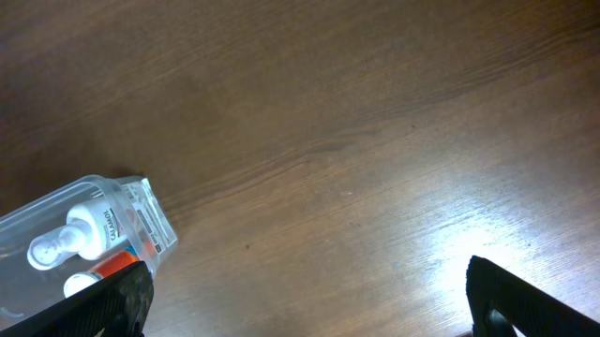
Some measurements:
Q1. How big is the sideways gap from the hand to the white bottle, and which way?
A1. 213 mm to the left

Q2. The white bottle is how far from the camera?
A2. roughly 309 mm

